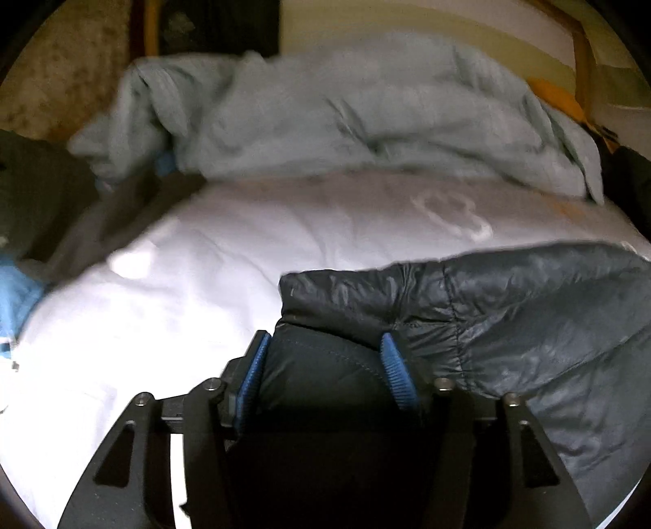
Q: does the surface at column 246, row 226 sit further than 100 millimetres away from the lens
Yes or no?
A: Yes
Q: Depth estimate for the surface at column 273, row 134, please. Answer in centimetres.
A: About 36.5 centimetres from the camera.
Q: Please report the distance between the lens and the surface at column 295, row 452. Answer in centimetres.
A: 7.8 centimetres.
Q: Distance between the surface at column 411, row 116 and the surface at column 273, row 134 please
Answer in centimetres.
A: Roughly 24.4 centimetres.
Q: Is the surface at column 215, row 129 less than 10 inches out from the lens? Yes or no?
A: No
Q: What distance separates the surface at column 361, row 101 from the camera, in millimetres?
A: Roughly 367 millimetres from the viewpoint.
